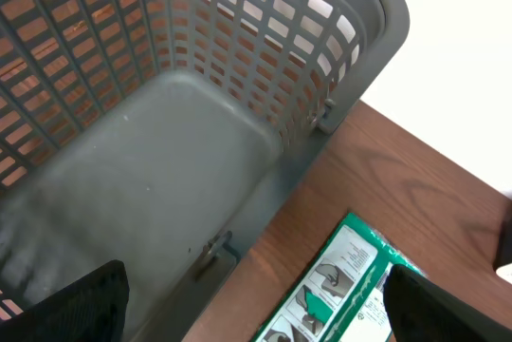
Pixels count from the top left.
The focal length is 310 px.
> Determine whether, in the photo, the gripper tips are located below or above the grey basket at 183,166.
below
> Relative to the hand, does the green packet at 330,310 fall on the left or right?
right
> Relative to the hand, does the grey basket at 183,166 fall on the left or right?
left
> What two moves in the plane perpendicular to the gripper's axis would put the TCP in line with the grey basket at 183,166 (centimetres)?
left: 11.0, down: 11.9
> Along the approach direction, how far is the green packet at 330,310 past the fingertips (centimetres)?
20.5
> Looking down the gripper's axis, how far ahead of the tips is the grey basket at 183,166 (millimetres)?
335
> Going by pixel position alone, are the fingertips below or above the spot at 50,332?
above
